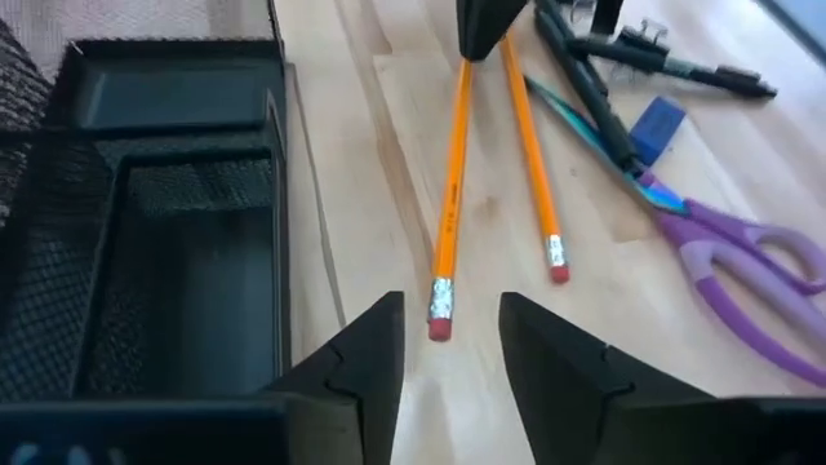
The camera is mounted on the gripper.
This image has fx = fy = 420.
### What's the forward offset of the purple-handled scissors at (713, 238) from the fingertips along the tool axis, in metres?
~0.087 m

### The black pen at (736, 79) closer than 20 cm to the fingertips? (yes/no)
no

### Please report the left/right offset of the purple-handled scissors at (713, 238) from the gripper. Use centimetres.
12.9 cm to the right

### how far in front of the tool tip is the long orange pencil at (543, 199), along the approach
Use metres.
~0.099 m

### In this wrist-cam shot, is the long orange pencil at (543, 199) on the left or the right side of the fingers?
right

